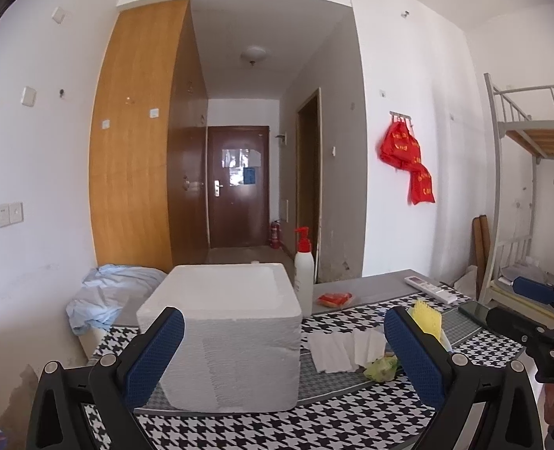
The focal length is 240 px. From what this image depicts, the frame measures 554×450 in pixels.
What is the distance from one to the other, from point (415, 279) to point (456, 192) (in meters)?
1.623

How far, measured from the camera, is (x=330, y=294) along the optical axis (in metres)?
0.572

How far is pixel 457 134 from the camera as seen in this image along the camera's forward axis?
160.0cm

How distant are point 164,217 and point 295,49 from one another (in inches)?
86.16

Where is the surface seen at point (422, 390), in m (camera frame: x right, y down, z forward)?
(0.052, 0.059, 0.059)

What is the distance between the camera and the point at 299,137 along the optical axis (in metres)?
2.849

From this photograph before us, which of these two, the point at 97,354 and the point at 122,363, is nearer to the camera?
the point at 122,363

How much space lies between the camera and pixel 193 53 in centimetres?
176.1

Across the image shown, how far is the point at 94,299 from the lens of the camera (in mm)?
955

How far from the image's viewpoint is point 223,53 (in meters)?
2.128

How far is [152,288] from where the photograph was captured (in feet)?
3.878

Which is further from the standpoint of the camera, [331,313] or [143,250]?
[143,250]

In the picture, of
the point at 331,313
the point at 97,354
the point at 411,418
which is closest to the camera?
the point at 411,418

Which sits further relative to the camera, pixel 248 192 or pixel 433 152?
pixel 248 192

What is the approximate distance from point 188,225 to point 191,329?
200.5 centimetres

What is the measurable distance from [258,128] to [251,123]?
0.446 ft

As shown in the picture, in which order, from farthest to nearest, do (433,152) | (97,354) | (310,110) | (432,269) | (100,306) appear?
(310,110), (432,269), (433,152), (100,306), (97,354)

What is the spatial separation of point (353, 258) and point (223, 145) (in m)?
2.952

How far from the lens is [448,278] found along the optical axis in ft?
5.963

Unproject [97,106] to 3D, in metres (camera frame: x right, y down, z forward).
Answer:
(-1.213, -0.816, 1.132)

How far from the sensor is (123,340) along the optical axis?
14.92 inches

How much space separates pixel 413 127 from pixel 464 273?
5.122 ft

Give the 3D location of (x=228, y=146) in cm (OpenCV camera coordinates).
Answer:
(-79.3, -129.2, 377.3)
